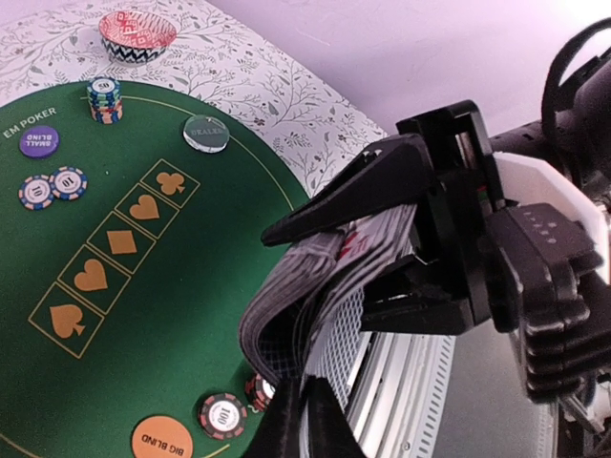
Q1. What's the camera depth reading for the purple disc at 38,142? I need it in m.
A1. About 0.261 m.

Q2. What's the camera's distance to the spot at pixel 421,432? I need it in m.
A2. About 0.322 m.

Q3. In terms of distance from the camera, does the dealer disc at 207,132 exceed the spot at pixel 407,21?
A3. No.

